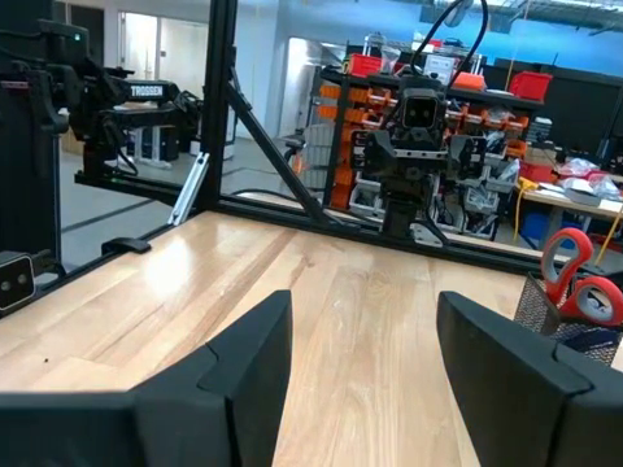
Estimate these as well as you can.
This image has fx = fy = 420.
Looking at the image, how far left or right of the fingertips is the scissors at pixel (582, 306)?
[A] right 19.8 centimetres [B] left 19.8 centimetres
[A]
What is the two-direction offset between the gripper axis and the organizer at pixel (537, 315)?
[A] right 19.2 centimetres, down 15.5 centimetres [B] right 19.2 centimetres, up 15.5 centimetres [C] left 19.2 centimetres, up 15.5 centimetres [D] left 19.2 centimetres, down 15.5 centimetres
[A]
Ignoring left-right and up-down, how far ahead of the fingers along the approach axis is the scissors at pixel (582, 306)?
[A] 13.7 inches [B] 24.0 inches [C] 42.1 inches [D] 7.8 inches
[D]
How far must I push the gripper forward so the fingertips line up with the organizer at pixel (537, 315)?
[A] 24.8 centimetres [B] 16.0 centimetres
[A]
